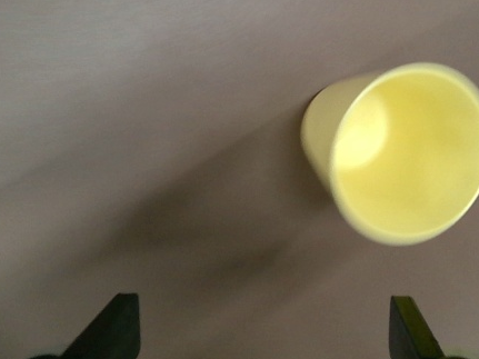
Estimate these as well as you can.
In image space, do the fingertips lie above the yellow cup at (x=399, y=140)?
no
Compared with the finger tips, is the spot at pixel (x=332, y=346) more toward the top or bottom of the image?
bottom
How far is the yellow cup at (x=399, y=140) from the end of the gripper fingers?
0.13 m
